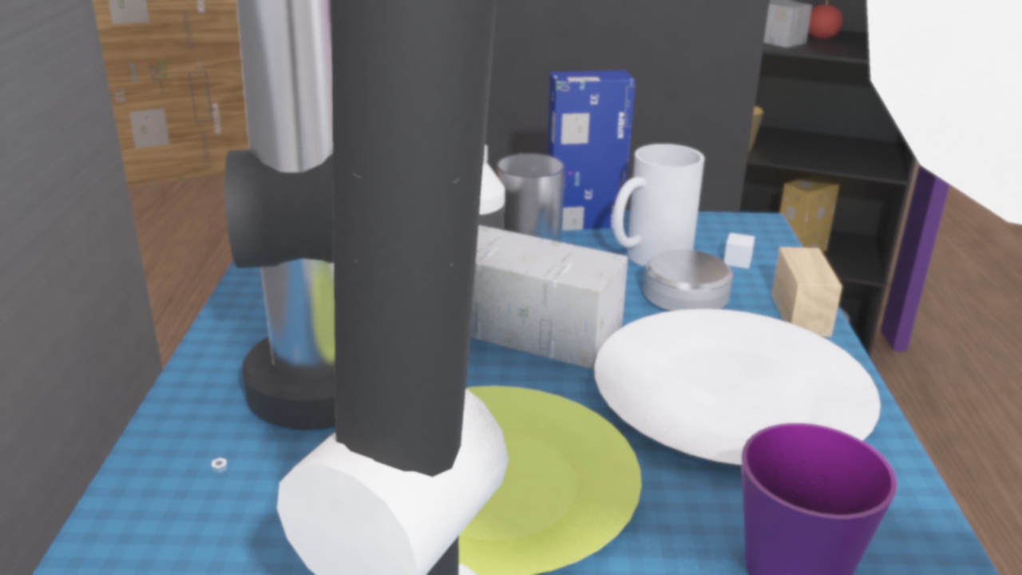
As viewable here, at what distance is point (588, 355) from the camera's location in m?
0.81

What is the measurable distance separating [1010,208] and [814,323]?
0.72m

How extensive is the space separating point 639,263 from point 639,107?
1.324 feet

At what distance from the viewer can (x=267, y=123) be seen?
655 mm

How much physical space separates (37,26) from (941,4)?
95.5 centimetres

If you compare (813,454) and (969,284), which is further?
(969,284)

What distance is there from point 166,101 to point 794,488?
9.014 feet

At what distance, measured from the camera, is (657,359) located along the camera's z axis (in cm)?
81.7

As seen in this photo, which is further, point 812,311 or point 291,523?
point 812,311

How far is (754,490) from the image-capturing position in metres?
0.55

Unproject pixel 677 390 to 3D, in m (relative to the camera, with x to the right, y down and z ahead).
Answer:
(0.140, 0.087, 0.778)

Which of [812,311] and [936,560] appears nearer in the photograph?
[936,560]

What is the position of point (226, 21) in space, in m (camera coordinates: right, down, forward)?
(-0.894, -0.837, 2.907)

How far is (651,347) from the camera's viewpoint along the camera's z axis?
827mm

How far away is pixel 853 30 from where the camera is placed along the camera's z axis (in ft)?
6.57

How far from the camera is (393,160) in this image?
0.35 meters

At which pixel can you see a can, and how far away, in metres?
(687, 281), 0.887 metres

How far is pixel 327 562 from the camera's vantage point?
457mm
